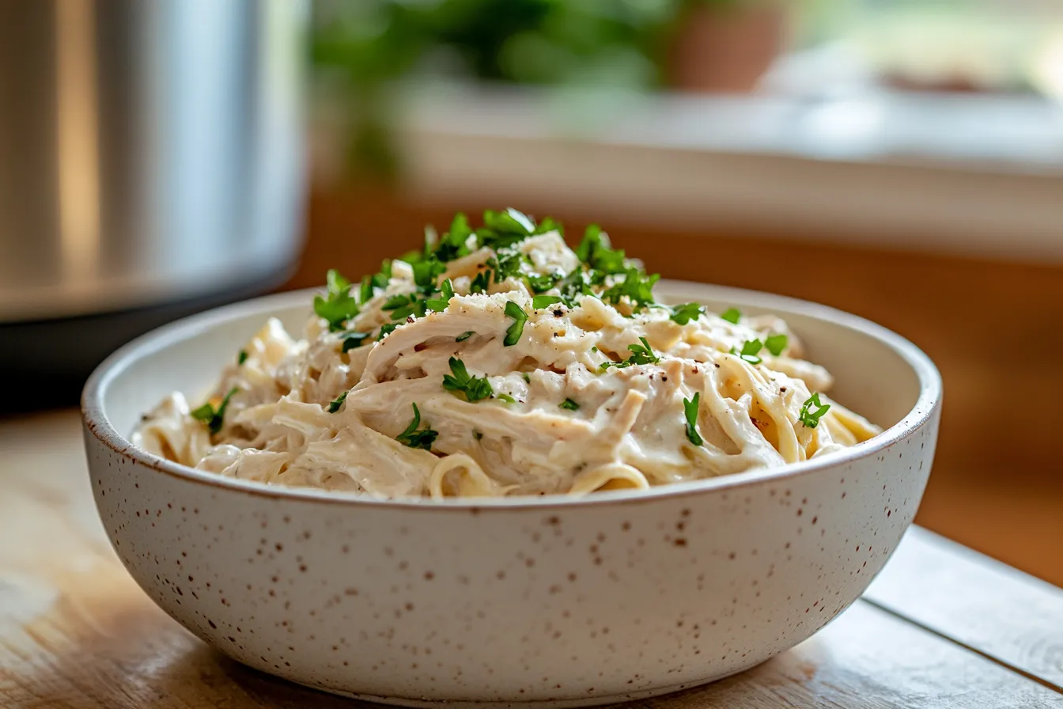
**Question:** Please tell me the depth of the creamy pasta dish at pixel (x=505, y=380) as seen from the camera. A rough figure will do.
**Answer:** around 38 centimeters

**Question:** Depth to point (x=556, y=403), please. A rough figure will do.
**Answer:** around 38 centimeters

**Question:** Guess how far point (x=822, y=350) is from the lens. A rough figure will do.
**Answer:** around 47 centimeters

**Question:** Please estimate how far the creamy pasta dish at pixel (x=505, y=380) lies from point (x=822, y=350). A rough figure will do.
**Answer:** around 11 centimeters

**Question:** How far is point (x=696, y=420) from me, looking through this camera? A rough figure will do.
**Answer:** around 38 centimeters

